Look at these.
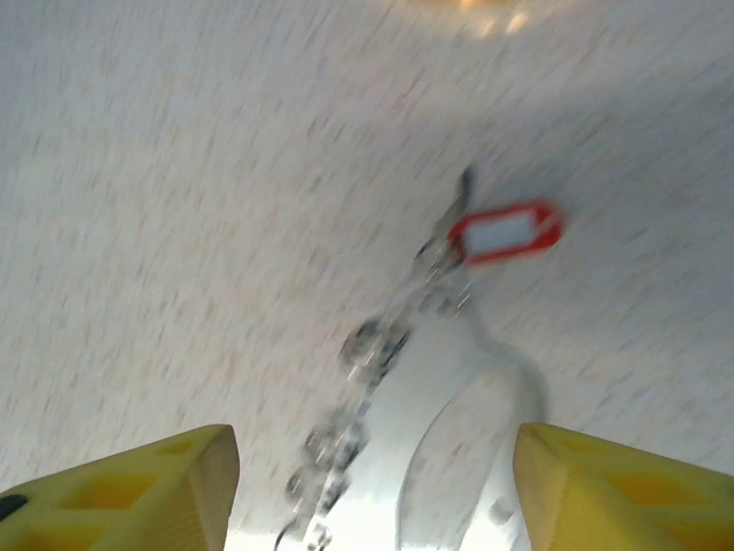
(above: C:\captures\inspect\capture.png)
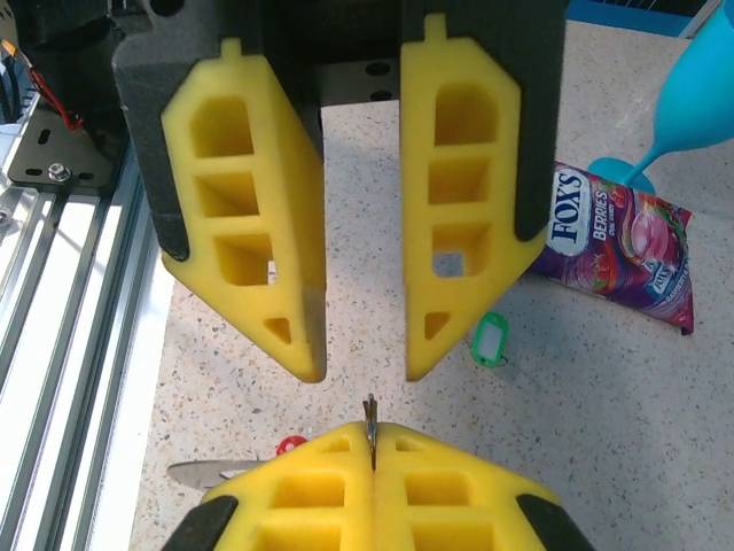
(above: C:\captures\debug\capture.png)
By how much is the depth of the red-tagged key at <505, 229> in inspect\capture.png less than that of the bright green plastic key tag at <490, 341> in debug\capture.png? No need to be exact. 13 cm
